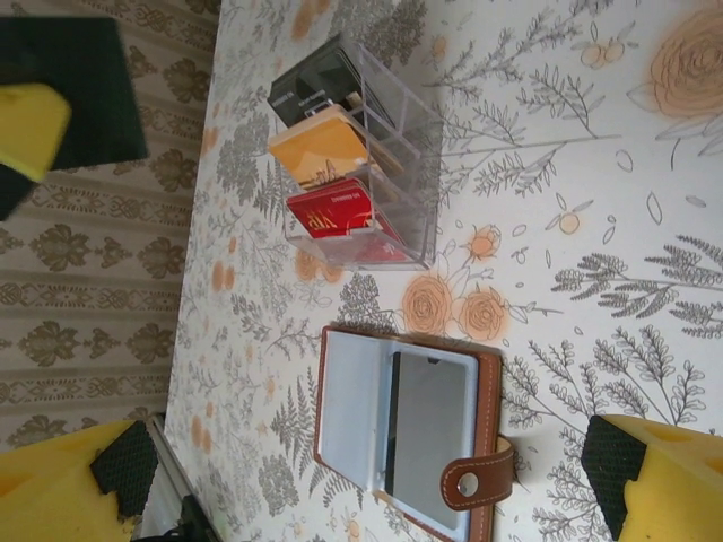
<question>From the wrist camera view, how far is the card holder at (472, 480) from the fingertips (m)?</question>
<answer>about 0.121m</answer>
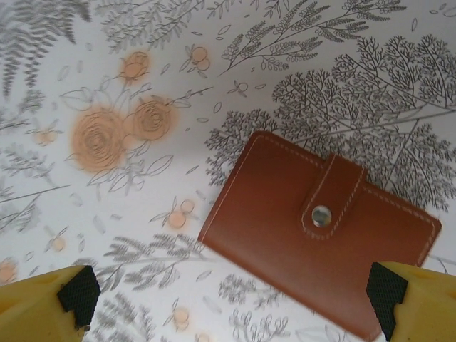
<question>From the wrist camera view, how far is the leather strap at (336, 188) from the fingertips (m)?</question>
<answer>about 0.075m</answer>
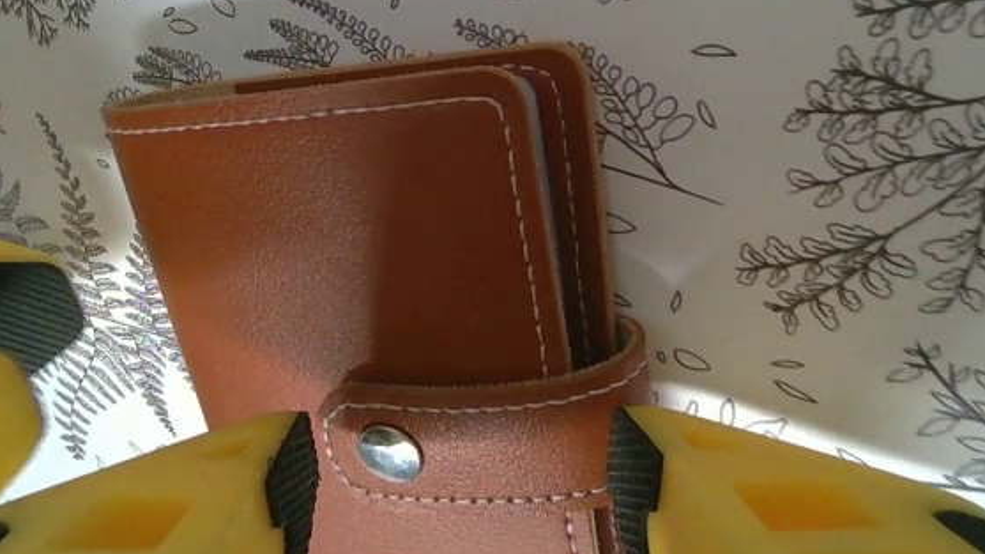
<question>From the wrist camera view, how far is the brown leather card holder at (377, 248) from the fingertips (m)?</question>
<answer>about 0.029m</answer>
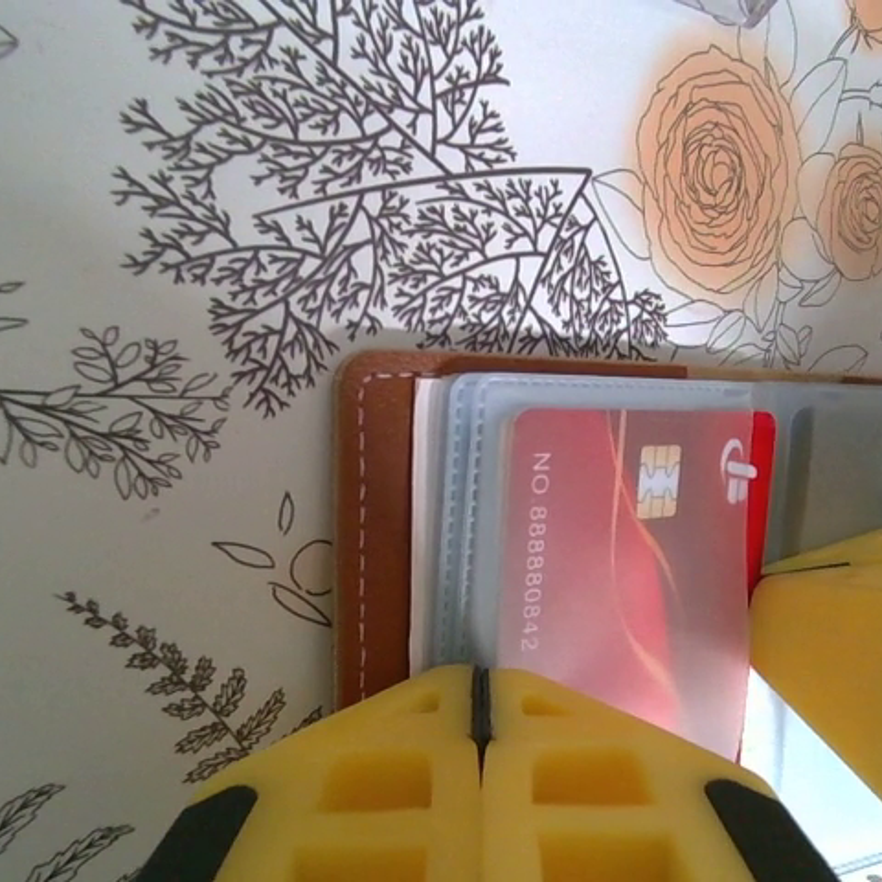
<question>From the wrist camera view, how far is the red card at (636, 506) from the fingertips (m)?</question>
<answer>about 0.034m</answer>
